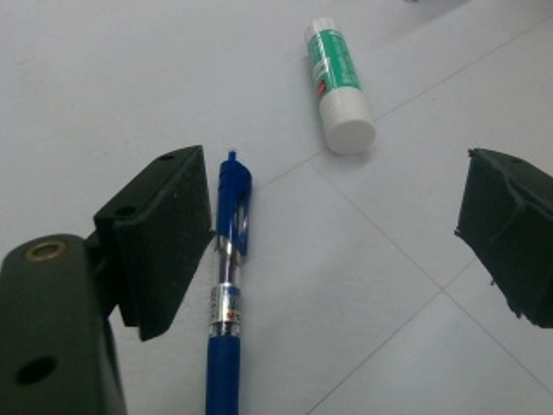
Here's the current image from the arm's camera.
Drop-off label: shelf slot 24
Q: What distance separates point <358, 197> from the camera? (in cm) Answer in a sentence.
A: I'd say 18.3 cm.
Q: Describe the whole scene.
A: A blue pen and a green and white glue stick lie on a pale surface marked with thin crossing lines. Two dark gripper jaws frame the view on the left and right.
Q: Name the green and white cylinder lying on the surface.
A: A glue stick
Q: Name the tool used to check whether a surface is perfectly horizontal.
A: A spirit level
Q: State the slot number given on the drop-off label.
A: Slot 24
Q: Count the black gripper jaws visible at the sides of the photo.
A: There are two black gripper jaws.
Q: Work out how far the pen near <228, 260> is from the camera's viewpoint. (in cm) Tell me briefly.
A: Looks like 15.8 cm.
